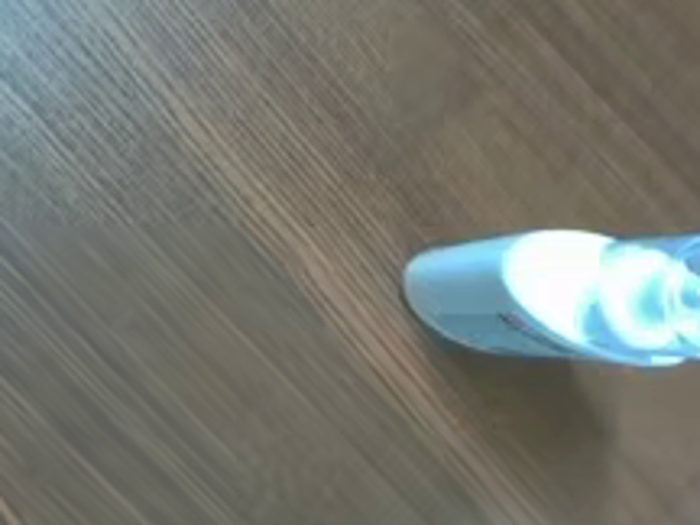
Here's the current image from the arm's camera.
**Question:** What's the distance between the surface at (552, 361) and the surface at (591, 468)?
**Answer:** 4.1 cm

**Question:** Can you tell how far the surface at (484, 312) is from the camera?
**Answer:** 32.0 cm

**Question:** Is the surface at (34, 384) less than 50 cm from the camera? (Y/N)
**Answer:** Y

